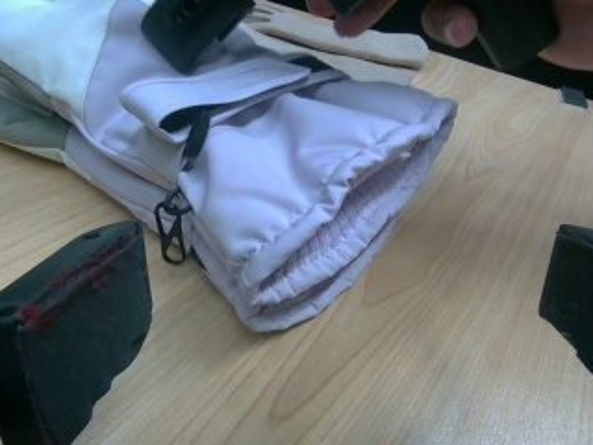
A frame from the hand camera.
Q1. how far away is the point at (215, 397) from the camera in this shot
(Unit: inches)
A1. Maybe 5.0 inches.

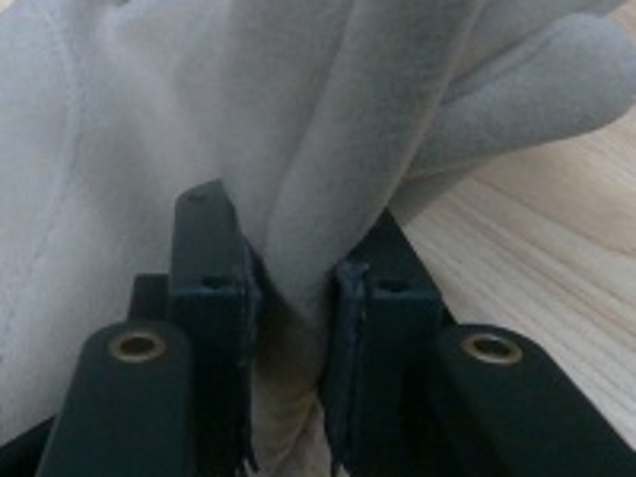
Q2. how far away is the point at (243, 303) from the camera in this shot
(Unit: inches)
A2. Maybe 3.0 inches.

